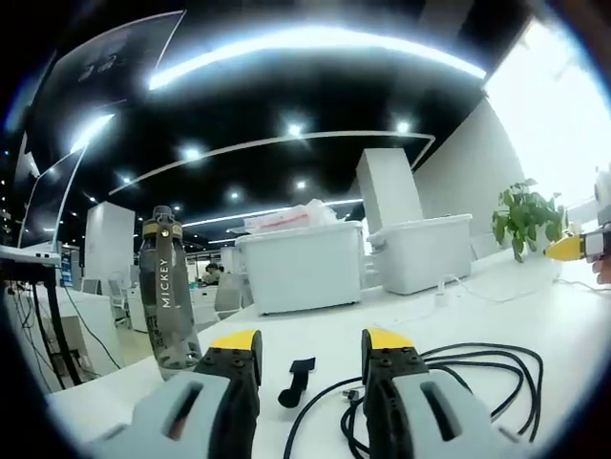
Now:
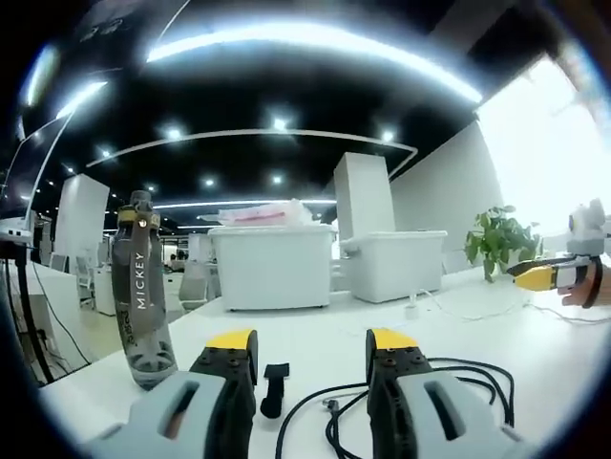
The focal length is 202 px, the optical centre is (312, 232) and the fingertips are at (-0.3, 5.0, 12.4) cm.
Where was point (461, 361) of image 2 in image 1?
[489, 346]
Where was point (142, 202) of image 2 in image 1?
[163, 215]
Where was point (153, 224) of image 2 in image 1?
[175, 233]
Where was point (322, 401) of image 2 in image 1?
[342, 391]
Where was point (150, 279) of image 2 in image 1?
[174, 281]
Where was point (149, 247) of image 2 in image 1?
[173, 253]
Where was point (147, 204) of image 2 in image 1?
[168, 216]
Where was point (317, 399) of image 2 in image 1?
[337, 390]
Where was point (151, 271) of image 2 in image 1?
[175, 274]
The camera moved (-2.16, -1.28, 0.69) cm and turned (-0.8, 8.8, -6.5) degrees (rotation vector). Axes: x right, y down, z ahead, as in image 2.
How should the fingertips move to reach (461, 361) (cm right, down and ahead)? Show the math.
Same point in image 1: (489, 346)
Lens distortion: too large to triangulate
Depth: about 17.5 cm
Right of the camera: about 20.4 cm
Down from the camera: about 17.7 cm
Offset = (right, down, depth) - fingertips = (20.4, 17.7, 17.5) - (-0.3, 5.0, 12.4) = (20.7, 12.7, 5.1) cm
Between the fingers? no
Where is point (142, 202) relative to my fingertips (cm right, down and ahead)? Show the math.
Same point in image 1: (163, 215)
Lens distortion: too large to triangulate
Depth: about 16.9 cm
Right of the camera: about -19.6 cm
Down from the camera: about -3.5 cm
Offset = (right, down, depth) - fingertips = (-19.6, -3.5, 16.9) - (-0.3, 5.0, 12.4) = (-19.3, -8.5, 4.5) cm
Between the fingers? no
